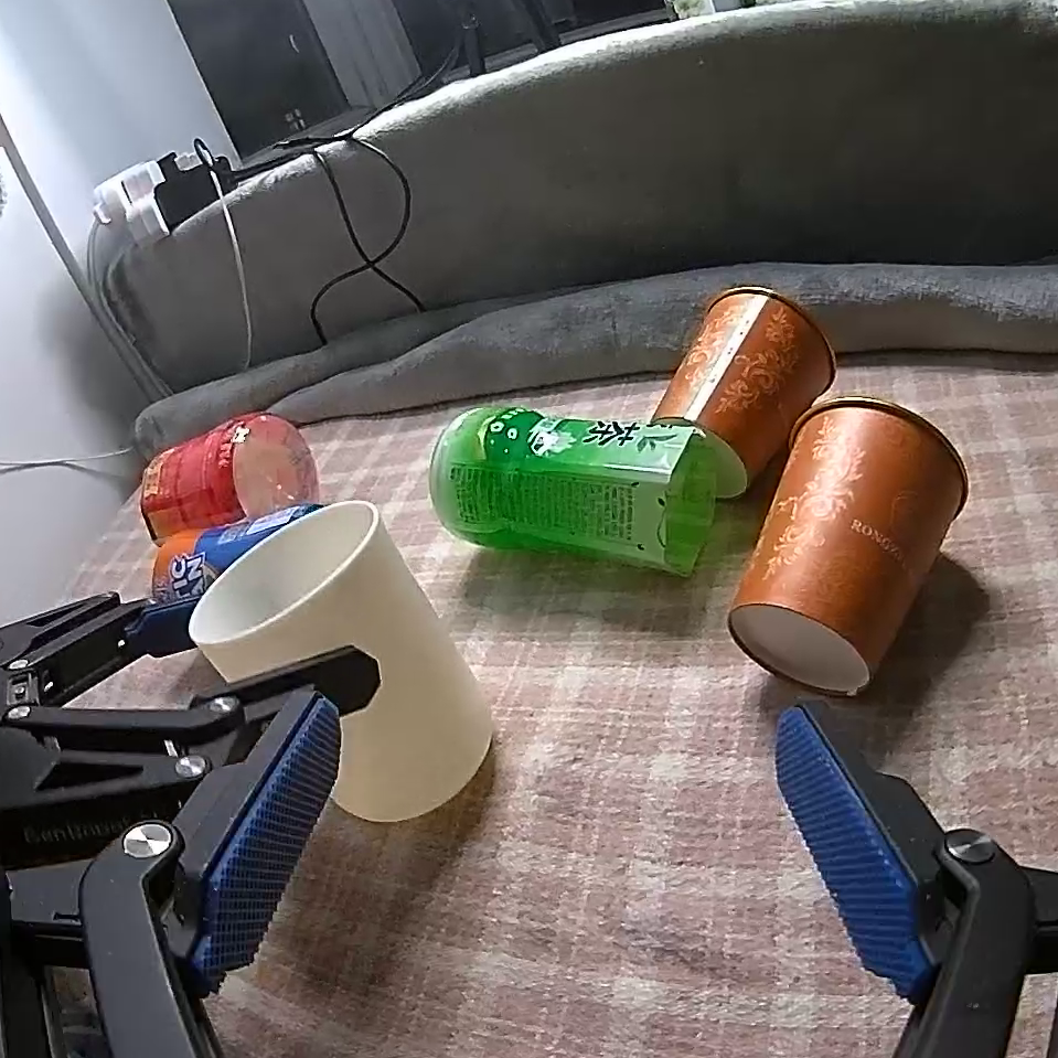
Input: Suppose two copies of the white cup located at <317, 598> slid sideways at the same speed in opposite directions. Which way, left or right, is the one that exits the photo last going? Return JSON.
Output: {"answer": "right"}
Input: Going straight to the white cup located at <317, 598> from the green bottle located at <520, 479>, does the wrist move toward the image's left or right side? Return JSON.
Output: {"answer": "left"}
